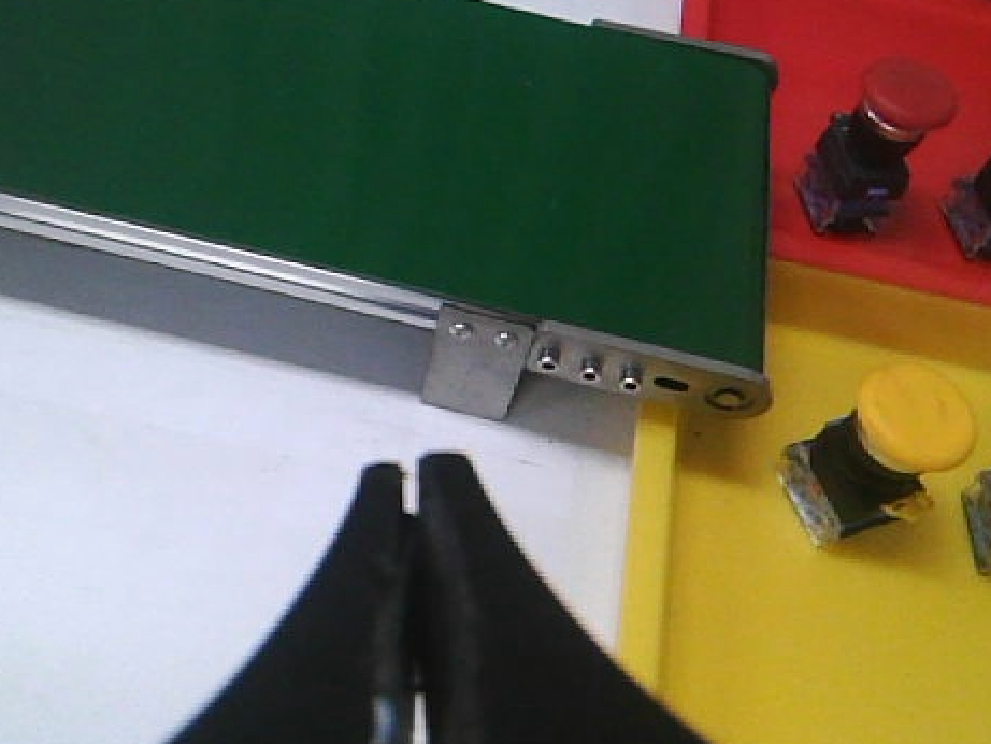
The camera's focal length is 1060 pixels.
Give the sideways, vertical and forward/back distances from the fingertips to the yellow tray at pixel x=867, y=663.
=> 15.2 centimetres right, 18.8 centimetres down, 19.5 centimetres forward
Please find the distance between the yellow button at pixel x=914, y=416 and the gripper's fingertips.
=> Around 27.1 centimetres
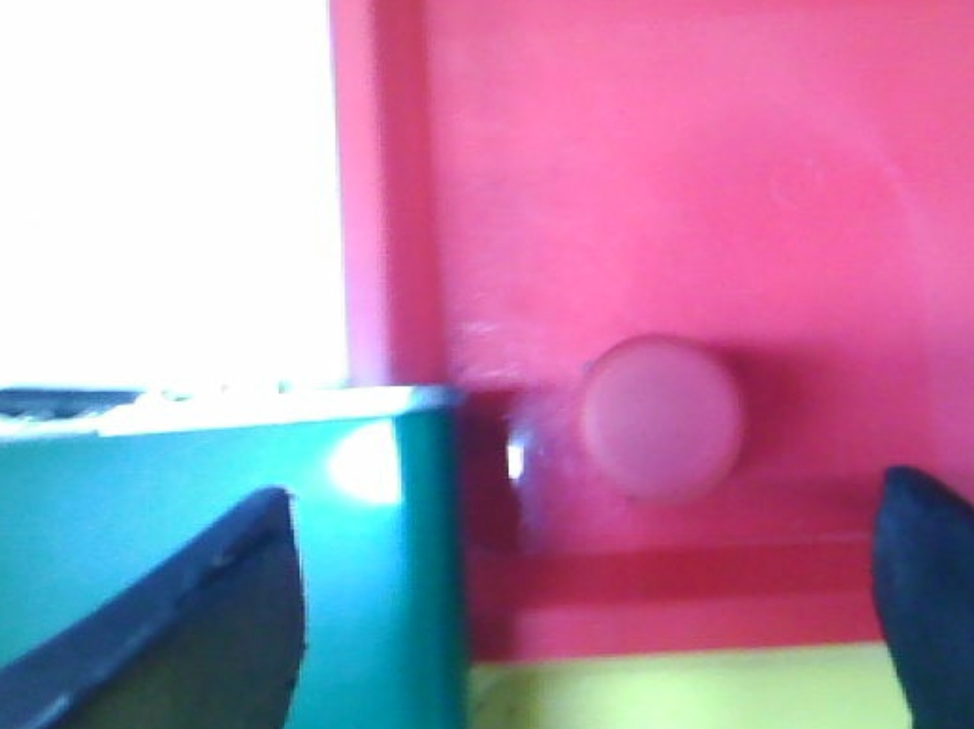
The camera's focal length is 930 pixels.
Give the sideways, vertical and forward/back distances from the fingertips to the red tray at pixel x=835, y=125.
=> 7.5 centimetres right, 1.9 centimetres up, 19.4 centimetres forward
